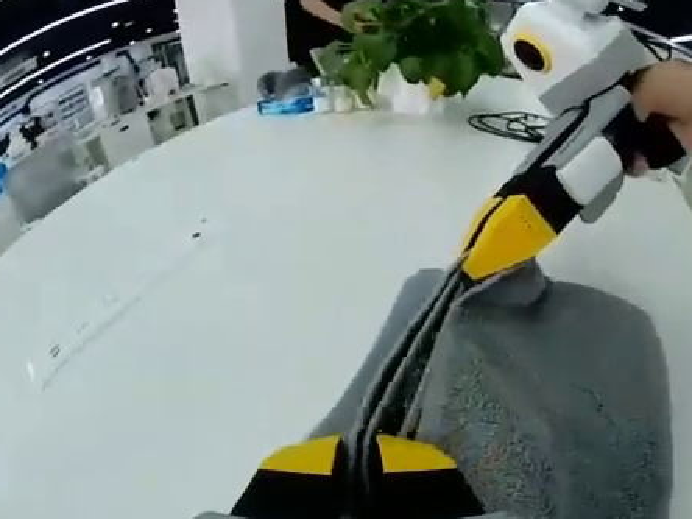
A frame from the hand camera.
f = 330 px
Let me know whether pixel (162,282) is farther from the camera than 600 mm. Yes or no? no
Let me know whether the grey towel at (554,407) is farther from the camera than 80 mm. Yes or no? yes
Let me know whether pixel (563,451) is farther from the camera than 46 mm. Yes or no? yes
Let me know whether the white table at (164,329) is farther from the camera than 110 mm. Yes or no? yes
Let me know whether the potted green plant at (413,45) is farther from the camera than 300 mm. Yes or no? yes
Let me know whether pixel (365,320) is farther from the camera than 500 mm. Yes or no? no
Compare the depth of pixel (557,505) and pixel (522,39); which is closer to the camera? pixel (557,505)
